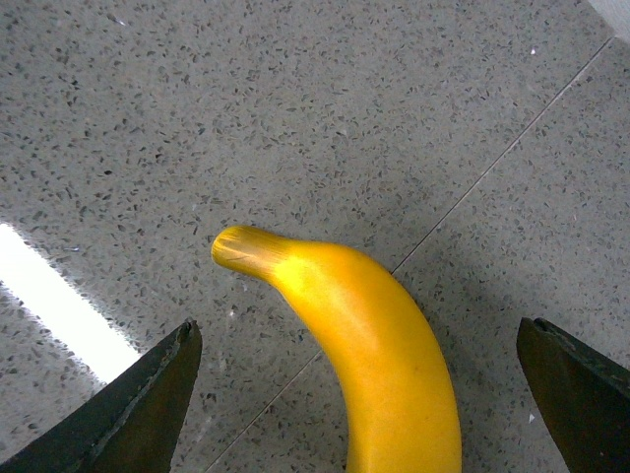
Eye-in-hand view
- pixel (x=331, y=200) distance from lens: 6.7 inches
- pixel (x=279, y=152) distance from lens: 6.7 inches
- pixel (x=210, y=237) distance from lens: 6.3 inches
